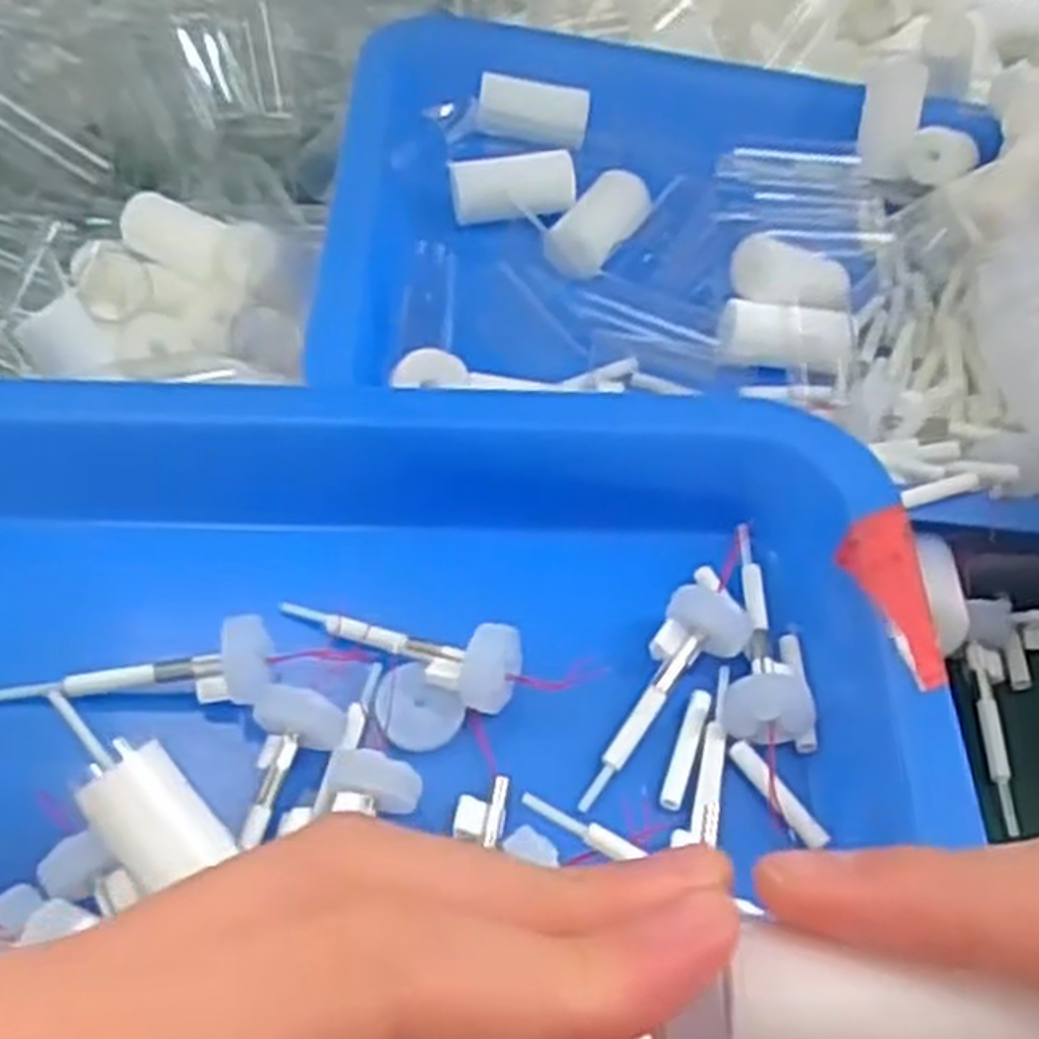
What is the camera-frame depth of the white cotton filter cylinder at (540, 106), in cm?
42.5
